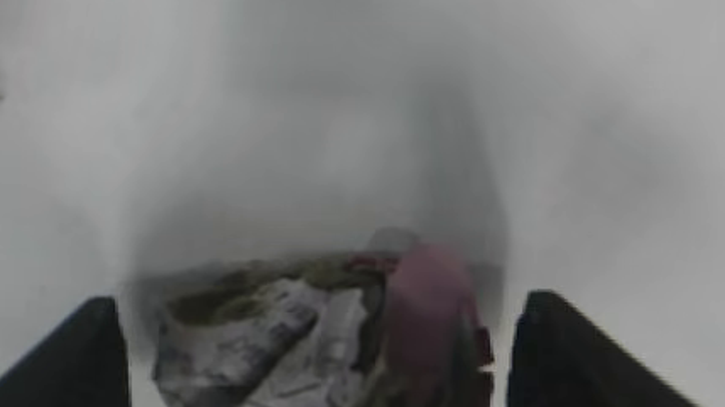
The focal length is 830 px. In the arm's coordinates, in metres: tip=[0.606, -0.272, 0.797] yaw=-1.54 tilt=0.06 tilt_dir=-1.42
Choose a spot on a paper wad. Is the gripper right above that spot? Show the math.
Paper wad: pixel (316, 404)
Where the gripper would land: (315, 320)
Gap right in the picture: about 0.000 m
Gap up in the picture: about -0.011 m
Picture right, in the arm's axes = (cos(yaw), sin(yaw)) = (cos(-1.54), sin(-1.54)) = (0.031, -1.000)
Picture up, in the arm's axes = (-sin(yaw), cos(yaw)) = (1.000, 0.031)
Move = gap right * picture right + gap up * picture up = 0.000 * (0.031, -1.000) + (-0.011) * (1.000, 0.031) = (-0.011, 0.000) m
Target = tip + move = (0.606, -0.272) + (-0.011, 0.000) = (0.595, -0.272) m
Distance to move = sqrt((-0.011)^2 + 0.000^2) = 0.011 m
Lined up (within 0.02 m)? 0.011 < 0.02, so yes
